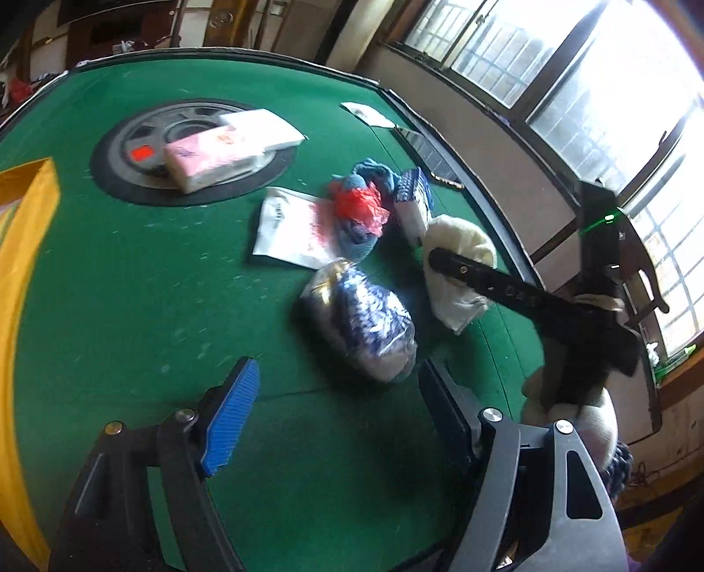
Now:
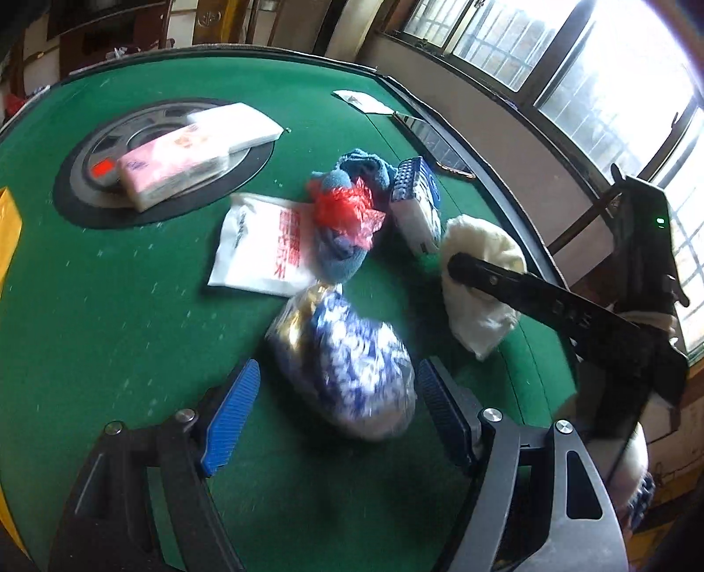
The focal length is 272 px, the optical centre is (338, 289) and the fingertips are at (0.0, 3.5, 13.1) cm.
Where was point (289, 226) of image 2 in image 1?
[315, 216]
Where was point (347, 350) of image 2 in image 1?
[368, 304]
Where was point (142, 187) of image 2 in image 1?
[193, 173]
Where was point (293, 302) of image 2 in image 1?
[322, 271]
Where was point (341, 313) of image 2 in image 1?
[361, 279]
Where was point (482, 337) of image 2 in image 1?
[457, 315]
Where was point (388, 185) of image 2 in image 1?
[393, 189]
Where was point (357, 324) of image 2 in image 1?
[373, 288]
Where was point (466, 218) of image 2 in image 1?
[444, 217]
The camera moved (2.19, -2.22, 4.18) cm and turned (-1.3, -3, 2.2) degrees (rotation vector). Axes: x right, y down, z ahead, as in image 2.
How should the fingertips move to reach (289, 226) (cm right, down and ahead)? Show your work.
Same point in image 1: (315, 216)
Lens distortion: small
With the camera's turn undone = (315, 216) rotated by (1.3, 3, -2.2) degrees = (326, 210)
Disparity in x = 326 - 289 = 37 px
Pixels from centre = 326 - 338 = -12 px
Depth = (focal length * move right - pixels from centre * move ahead) / disparity = (272 * 2.19 - (-12) * 4.18) / 37 = (595.68 - (-50.16)) / 37 = 645.84 / 37 = 17.5 cm
Right of the camera ~ -3.2 cm
Down from the camera ~ -4.2 cm
Offset = (right, down, depth) - fingertips = (-3.2, -4.2, 17.5) - (0.0, 3.5, 13.1) = (-3.2, -7.7, 4.4) cm
Between the fingers? no
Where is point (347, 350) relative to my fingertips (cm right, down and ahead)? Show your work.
Same point in image 1: (368, 304)
Lens distortion: small
With the camera's turn undone = (368, 304) rotated by (1.3, 3, -2.2) degrees = (383, 296)
Disparity in y = 296 - 350 = -54 px
Pixels from centre = 296 - 289 = 7 px
Depth = (focal length * move down - pixels from centre * move ahead) / disparity = (272 * (-2.22) - 7 * 4.18) / (-54) = (-603.84 - 29.26) / (-54) = -633.1 / (-54) = 11.7 cm
Right of the camera = (x - centre x) * depth / focal length = (347 - 338) * 11.7 / 272 = 0.4 cm
Down from the camera = (y - centre y) * depth / focal length = (350 - 289) * 11.7 / 272 = 2.6 cm
Offset = (right, down, depth) - fingertips = (0.4, 2.6, 11.7) - (0.0, 3.5, 13.1) = (0.4, -0.9, -1.4) cm
Between the fingers? maybe
